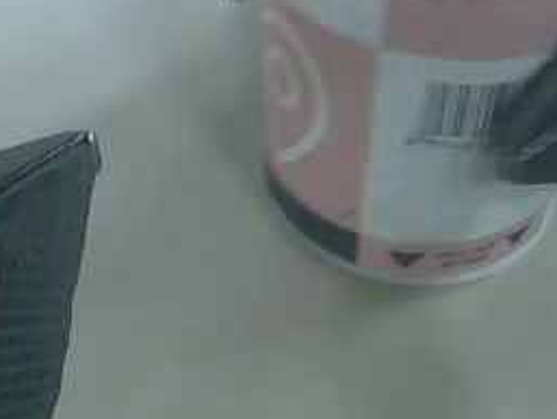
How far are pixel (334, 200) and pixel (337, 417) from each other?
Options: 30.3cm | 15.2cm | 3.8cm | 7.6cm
3.8cm
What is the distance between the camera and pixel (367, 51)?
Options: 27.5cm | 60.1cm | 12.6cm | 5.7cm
12.6cm
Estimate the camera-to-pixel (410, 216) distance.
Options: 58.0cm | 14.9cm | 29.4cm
14.9cm
